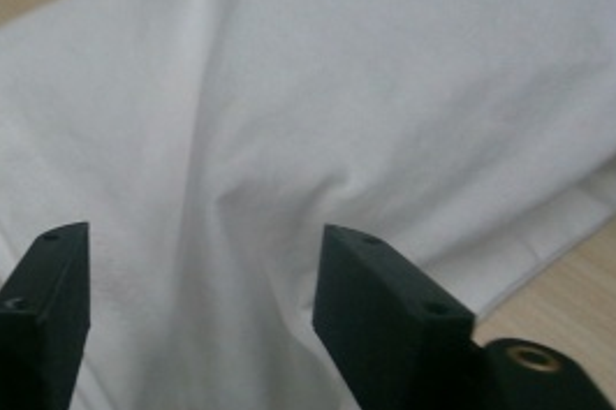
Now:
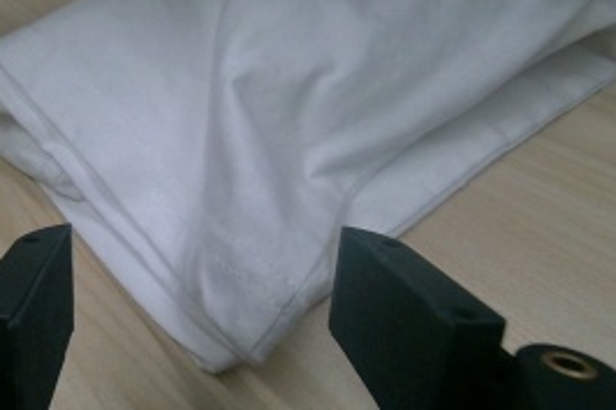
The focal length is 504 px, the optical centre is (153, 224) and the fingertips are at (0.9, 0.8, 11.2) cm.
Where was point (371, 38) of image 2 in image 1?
[397, 142]
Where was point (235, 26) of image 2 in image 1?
[225, 104]
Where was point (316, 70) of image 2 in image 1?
[324, 180]
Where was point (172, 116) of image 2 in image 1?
[137, 209]
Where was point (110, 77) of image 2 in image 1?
[59, 143]
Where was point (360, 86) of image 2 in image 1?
[376, 203]
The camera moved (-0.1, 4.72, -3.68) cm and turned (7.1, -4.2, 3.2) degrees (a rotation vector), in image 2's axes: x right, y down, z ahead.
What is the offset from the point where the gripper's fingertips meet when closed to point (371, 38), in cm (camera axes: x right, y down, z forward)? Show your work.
Same point in image 1: (397, 142)
Lens distortion: small
With the camera's turn undone = (397, 142) rotated by (-7.1, 4.2, -3.2) degrees = (437, 188)
Shift in y = 188 - 38 = 150 px
Pixels from centre = 188 - 224 = -36 px
Depth = (focal length * move down - pixels from centre * move ahead) / shift = (504 * 4.72 - (-36) * (-3.68)) / 150 = (2378.88 - 132.48) / 150 = 2246.4 / 150 = 15.0 cm
Right of the camera = (x - centre x) * depth / focal length = (371 - 153) * 15.0 / 504 = 6.5 cm
Down from the camera = (y - centre y) * depth / focal length = (38 - 224) * 15.0 / 504 = -5.5 cm
From the fingertips = (right, down, depth) - fingertips = (6.5, -5.5, 15.0) - (0.9, 0.8, 11.2) = (5.6, -6.3, 3.8) cm
Would the fingertips close on that exact spot? no
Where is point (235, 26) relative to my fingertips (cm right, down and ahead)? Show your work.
Same point in image 1: (225, 104)
Lens distortion: small
With the camera's turn undone = (225, 104) rotated by (-7.1, 4.2, -3.2) degrees = (256, 163)
Shift in y = 163 - 26 = 137 px
Pixels from centre = 163 - 224 = -61 px
Depth = (focal length * move down - pixels from centre * move ahead) / shift = (504 * 4.72 - (-61) * (-3.68)) / 137 = (2378.88 - 224.48) / 137 = 2154.4 / 137 = 15.7 cm
Right of the camera = (x - centre x) * depth / focal length = (235 - 153) * 15.7 / 504 = 2.6 cm
Down from the camera = (y - centre y) * depth / focal length = (26 - 224) * 15.7 / 504 = -6.2 cm
From the fingertips = (right, down, depth) - fingertips = (2.6, -6.2, 15.7) - (0.9, 0.8, 11.2) = (1.7, -7.0, 4.5) cm
Would the fingertips close on that exact spot? no
